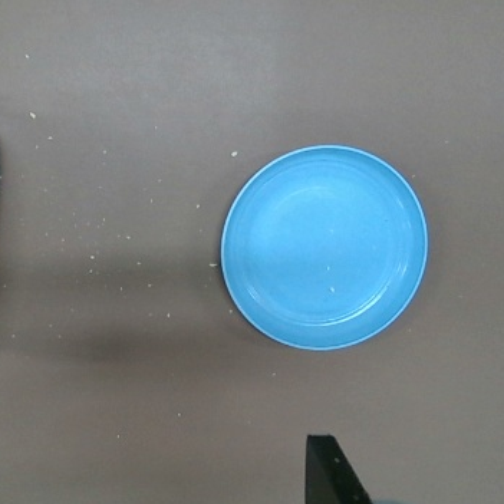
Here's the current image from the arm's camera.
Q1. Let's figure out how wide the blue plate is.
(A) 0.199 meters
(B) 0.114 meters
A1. A

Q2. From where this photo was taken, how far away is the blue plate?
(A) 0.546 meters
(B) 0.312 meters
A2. A

